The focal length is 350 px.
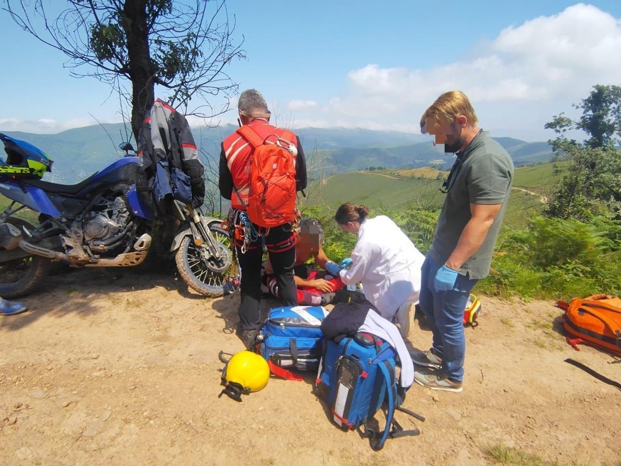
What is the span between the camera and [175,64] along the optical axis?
4885 mm

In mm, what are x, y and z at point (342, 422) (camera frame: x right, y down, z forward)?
(223, 1308, 2449)

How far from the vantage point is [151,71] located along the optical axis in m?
4.72

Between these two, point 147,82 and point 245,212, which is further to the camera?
point 147,82

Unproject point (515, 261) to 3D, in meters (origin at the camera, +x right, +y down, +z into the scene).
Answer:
(3.26, 0.45, 5.69)

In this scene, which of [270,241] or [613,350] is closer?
[270,241]

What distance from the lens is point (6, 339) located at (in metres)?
3.08

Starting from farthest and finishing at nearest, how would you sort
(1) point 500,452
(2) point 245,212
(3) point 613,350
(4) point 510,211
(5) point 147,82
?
(4) point 510,211 > (5) point 147,82 > (3) point 613,350 > (2) point 245,212 > (1) point 500,452

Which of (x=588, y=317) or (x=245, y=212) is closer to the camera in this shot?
(x=245, y=212)

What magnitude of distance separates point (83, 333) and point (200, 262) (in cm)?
134

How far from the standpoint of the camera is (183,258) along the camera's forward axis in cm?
393

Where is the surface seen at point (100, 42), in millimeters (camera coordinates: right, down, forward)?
(-2690, -2434, 4481)

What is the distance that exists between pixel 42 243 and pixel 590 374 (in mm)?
5585

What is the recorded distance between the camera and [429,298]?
3.11 meters

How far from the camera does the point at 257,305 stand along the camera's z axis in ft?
11.0

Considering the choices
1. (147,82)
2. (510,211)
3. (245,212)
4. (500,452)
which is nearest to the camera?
(500,452)

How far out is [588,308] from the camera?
392cm

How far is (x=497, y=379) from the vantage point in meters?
3.24

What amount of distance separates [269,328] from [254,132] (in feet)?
5.38

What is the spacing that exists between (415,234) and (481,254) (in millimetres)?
3079

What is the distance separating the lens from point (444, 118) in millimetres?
2472

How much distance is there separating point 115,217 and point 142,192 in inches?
17.2

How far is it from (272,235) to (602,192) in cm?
1822
